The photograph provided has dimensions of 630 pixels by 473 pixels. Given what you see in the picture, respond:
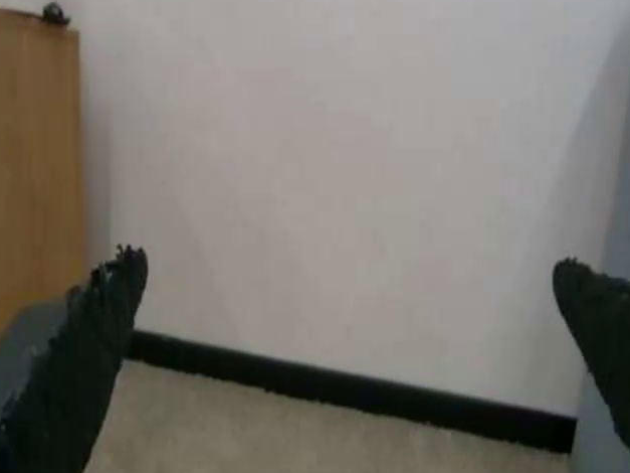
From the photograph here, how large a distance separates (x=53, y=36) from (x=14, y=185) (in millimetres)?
179

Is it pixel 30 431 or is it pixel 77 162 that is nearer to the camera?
pixel 30 431

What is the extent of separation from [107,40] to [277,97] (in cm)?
31.6

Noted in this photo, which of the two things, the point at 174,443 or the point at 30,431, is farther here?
the point at 174,443

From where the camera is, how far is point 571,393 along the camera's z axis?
2.604 ft

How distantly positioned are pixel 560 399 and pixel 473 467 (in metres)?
0.180

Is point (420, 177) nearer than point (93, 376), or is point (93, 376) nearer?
point (93, 376)

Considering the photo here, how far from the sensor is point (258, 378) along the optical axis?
876mm

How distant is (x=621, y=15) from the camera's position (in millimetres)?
722

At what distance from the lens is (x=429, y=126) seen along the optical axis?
786 mm

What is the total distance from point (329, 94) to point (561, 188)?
0.379m

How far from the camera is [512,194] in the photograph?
0.776 metres

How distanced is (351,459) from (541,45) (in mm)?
547

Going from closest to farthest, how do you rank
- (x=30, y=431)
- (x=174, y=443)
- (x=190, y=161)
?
(x=30, y=431) → (x=174, y=443) → (x=190, y=161)

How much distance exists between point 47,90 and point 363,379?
1.985 feet

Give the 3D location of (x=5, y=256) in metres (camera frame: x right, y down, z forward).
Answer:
(-0.421, 0.020, 0.657)

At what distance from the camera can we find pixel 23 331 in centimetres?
8.5

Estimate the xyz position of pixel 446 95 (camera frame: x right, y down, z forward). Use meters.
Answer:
(0.206, -0.165, 0.777)

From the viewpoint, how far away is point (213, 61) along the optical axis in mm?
835

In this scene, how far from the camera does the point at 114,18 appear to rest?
85.6 centimetres

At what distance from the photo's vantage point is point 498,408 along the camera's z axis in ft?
2.664

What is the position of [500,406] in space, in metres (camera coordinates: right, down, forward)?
(0.311, 0.213, 0.811)

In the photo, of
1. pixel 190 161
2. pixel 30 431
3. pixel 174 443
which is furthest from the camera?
pixel 190 161
